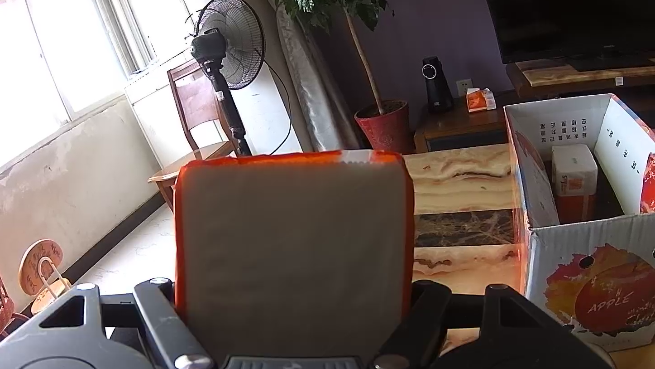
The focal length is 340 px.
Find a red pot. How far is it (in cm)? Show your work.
Location: (387, 133)
Edge pixels: (364, 132), (409, 125)
Size in the image = sqrt((409 - 364)^2 + (132 - 125)^2) = 46 px
Actual size: about 20.8 cm
Distance from the camera = focal length * actual size / size in the image = 340 * 20.8 / 46 = 153.7 cm
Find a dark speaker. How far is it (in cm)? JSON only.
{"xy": [437, 88], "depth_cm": 141.6}
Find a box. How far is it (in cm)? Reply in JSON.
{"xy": [573, 161], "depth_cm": 37.7}
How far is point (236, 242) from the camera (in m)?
0.09
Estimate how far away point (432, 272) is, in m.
0.52
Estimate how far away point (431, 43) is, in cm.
149.1
